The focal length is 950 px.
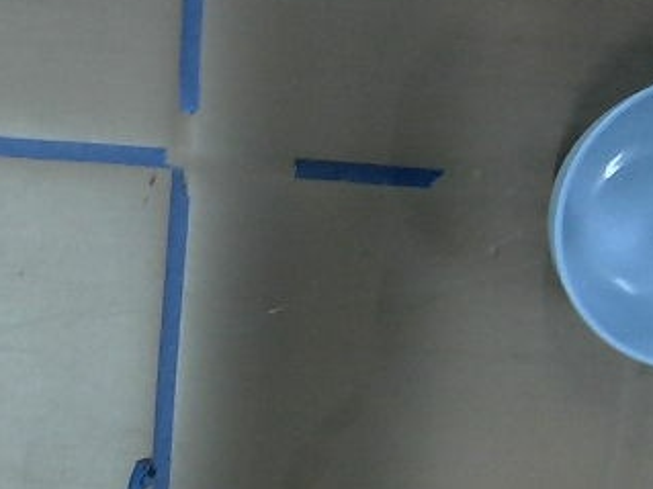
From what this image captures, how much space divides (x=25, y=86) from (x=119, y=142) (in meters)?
0.053

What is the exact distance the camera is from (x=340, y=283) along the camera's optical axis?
487 millimetres

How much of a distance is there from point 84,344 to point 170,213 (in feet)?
0.267

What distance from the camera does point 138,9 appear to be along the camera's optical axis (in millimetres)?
452

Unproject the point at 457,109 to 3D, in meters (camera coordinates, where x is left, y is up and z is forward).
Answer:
(-0.064, 0.067, 0.479)

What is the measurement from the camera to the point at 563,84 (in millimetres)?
484

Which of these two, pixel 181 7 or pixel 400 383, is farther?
pixel 400 383

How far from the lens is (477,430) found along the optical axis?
1.669 feet

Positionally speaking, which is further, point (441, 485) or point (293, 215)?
point (441, 485)

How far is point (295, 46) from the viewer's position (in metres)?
0.464

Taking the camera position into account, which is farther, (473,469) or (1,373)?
(473,469)

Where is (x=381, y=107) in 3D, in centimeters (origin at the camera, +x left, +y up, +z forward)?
(-2.7, 6.8, 47.4)

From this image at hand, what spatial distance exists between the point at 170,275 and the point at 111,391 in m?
0.069

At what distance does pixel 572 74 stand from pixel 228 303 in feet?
0.671

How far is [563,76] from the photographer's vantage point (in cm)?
48.3

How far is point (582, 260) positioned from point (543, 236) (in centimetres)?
2.5

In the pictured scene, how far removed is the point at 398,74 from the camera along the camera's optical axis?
1.548 ft

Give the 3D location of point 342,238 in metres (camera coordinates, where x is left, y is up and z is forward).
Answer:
(-0.008, 0.003, 0.483)

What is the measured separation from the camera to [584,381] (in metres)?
0.511

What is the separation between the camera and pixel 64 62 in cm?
45.2

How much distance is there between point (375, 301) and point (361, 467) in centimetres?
9.0
